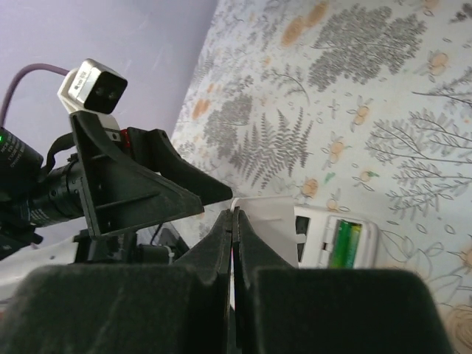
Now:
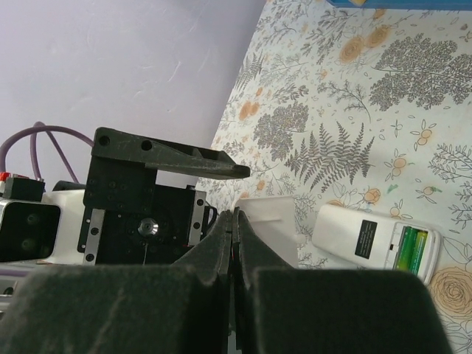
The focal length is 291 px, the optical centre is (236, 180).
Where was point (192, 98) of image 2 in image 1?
[146, 99]
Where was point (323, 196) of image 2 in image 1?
[263, 193]
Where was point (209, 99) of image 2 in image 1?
[165, 100]
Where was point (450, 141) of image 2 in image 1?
[387, 116]
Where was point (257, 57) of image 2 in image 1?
[210, 53]
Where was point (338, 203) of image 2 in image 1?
hidden
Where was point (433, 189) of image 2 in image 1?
[370, 174]
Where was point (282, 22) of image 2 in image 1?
[232, 15]
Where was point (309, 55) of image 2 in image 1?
[254, 44]
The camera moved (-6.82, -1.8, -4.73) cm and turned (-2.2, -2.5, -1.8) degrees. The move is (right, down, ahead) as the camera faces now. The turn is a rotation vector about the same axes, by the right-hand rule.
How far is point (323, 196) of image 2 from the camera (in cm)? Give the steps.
Same point in image 1: (263, 193)
Lens distortion: small
With the camera's turn undone = (263, 193) rotated by (2.2, 2.5, 1.8) degrees = (276, 183)
Disparity in x = 276 - 323 = -47 px
Pixels from centre = 276 - 236 = 40 px
Depth = (focal length * move right - pixels from centre * move ahead) / disparity = (291 * (-6.82) - 40 * (-4.73)) / (-47) = (-1984.62 - (-189.2)) / (-47) = -1795.42 / (-47) = 38.2 cm
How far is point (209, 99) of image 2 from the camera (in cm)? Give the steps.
Same point in image 1: (165, 100)
Lens distortion: small
With the camera's turn undone = (165, 100) rotated by (2.2, 2.5, 1.8) degrees = (180, 87)
Disparity in x = 180 - 209 = -29 px
Pixels from centre = 180 - 236 = -56 px
Depth = (focal length * move right - pixels from centre * move ahead) / disparity = (291 * (-6.82) - (-56) * (-4.73)) / (-29) = (-1984.62 - 264.88) / (-29) = -2249.5 / (-29) = 77.6 cm
